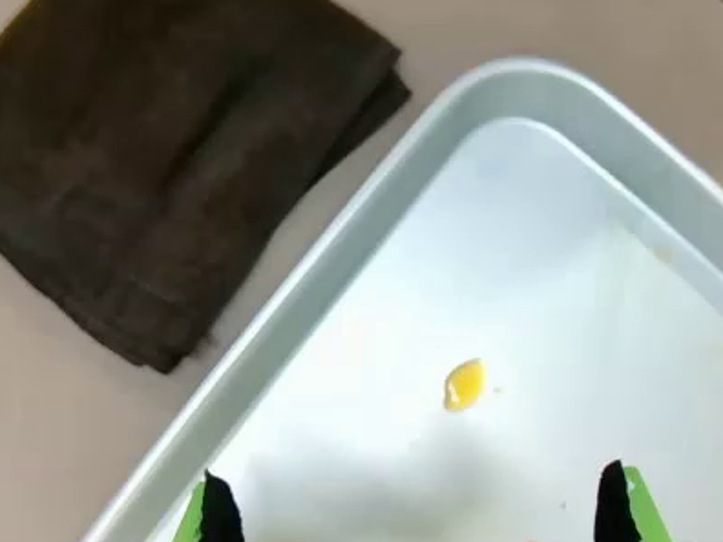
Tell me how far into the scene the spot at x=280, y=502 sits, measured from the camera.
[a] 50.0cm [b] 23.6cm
b

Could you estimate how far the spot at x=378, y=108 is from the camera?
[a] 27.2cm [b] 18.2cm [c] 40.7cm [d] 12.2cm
a

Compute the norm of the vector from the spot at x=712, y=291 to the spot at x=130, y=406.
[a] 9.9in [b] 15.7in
a

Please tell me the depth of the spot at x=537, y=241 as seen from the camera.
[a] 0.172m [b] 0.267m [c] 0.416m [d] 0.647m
b

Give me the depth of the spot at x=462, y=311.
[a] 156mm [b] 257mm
b

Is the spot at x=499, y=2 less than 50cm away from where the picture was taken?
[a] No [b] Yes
b

